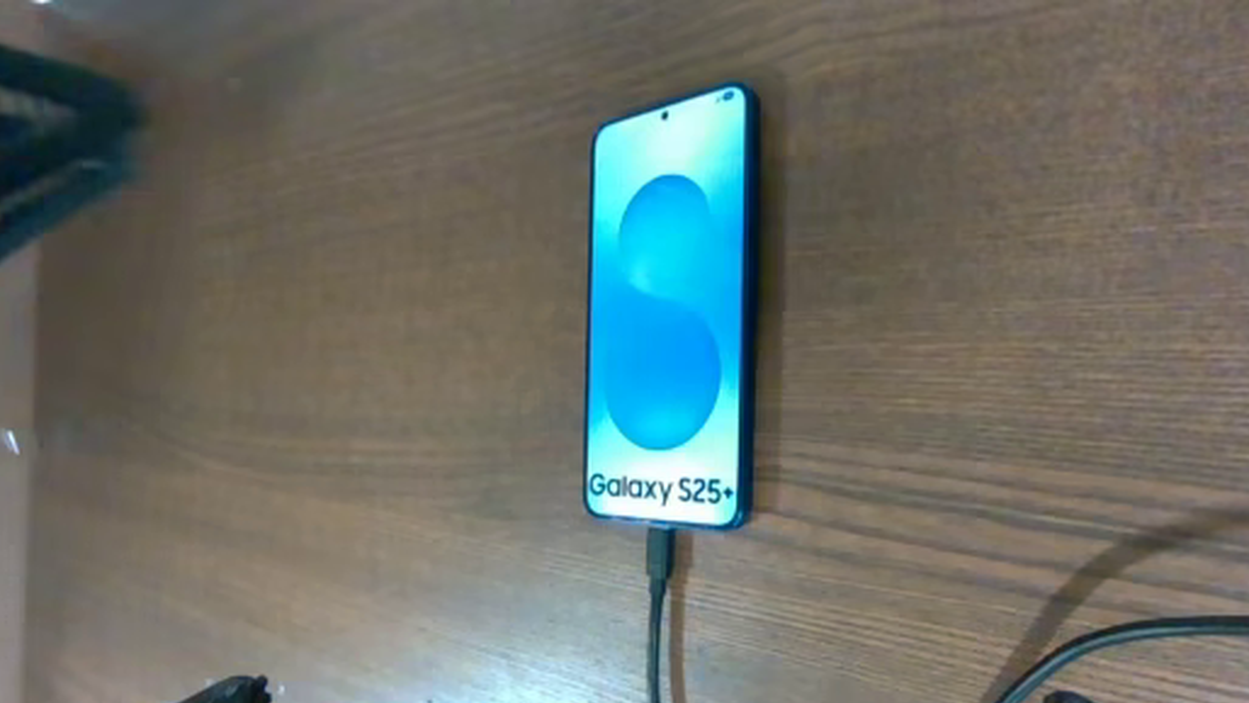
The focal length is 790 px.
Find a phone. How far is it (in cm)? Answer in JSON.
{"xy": [674, 154], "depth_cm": 29.5}
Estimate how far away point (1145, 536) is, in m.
0.210
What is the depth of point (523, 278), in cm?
35.4
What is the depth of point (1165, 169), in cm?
20.9
